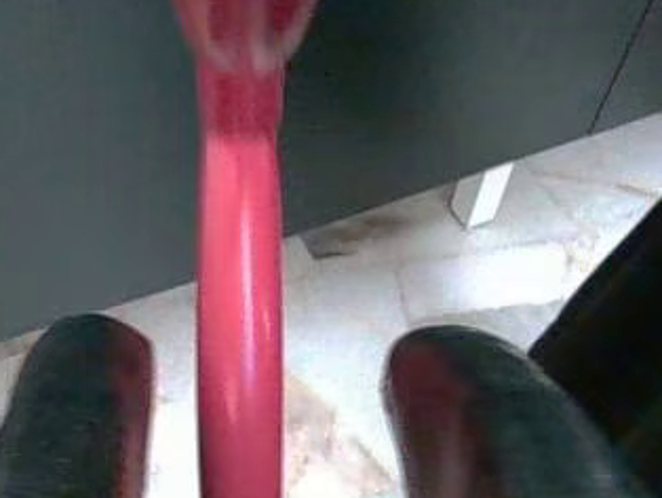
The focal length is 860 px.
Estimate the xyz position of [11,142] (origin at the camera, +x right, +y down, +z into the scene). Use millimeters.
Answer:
(-189, -64, 495)

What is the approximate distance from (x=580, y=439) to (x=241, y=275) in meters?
0.035

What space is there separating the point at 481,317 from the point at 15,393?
0.928 meters

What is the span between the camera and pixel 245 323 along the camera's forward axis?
3.35 inches

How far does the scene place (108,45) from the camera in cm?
47.3

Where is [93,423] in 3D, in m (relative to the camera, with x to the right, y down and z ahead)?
(-0.022, 0.016, 0.076)

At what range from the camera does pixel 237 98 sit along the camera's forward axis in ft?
0.281

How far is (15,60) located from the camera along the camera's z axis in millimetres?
451

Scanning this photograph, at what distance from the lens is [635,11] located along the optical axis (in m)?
0.713

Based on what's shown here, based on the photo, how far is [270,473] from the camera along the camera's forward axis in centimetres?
8.4

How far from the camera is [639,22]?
732 millimetres

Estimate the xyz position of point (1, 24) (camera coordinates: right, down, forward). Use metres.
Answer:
(-0.169, -0.116, 0.431)

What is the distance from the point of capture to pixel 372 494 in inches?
33.50

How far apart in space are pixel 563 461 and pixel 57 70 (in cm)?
44.8

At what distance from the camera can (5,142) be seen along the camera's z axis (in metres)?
0.493
